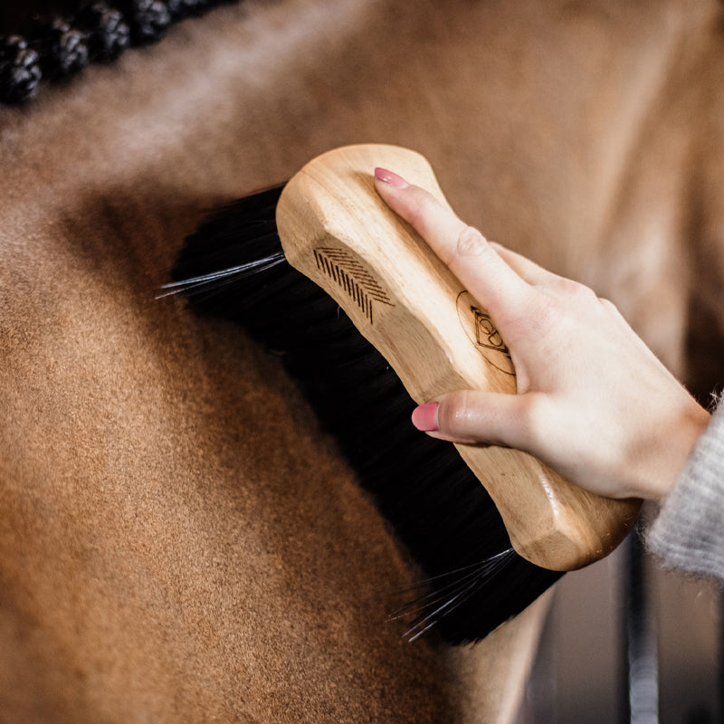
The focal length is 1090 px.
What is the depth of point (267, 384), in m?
0.449
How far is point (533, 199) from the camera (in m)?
0.543
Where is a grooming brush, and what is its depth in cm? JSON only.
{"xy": [390, 366], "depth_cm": 43.2}
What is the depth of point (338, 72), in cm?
49.9
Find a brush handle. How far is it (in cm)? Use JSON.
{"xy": [433, 340], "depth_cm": 40.6}
